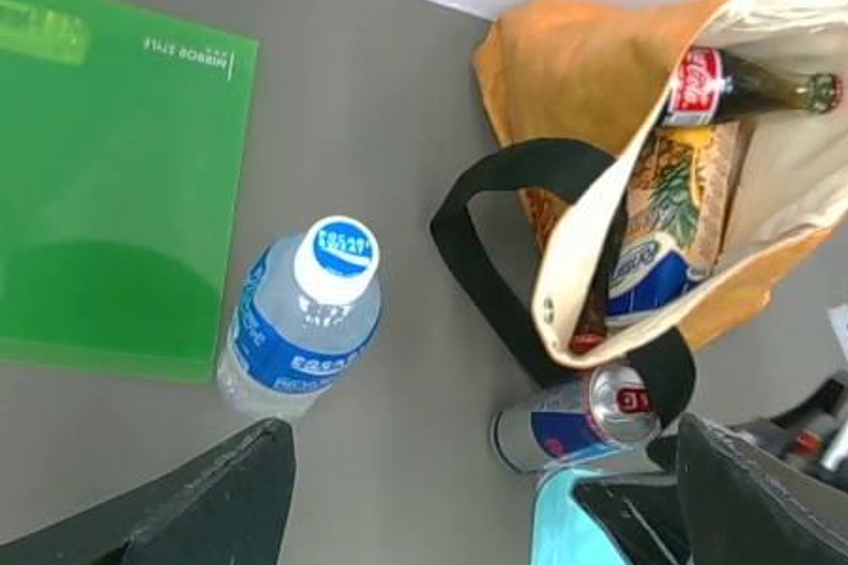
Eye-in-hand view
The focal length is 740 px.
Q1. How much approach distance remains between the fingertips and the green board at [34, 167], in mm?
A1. approx. 283mm

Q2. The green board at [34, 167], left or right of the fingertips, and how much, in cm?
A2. 27.4cm left

